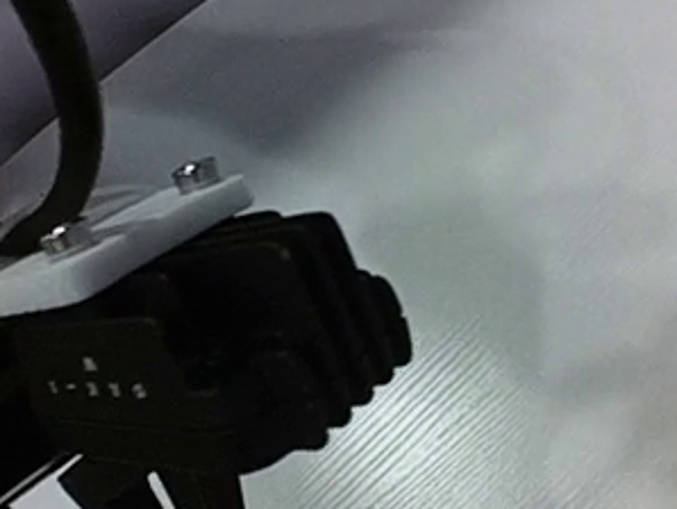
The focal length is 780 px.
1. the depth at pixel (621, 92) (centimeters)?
Pixel (621, 92) sits about 49.0 centimeters away.
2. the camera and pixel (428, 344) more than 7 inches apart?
yes
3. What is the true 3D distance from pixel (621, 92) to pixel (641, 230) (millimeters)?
Roughly 117 millimeters.
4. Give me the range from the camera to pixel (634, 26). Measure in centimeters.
52.3 centimeters.
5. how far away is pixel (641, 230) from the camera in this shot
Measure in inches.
Depth: 16.7 inches.
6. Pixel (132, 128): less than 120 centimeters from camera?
yes
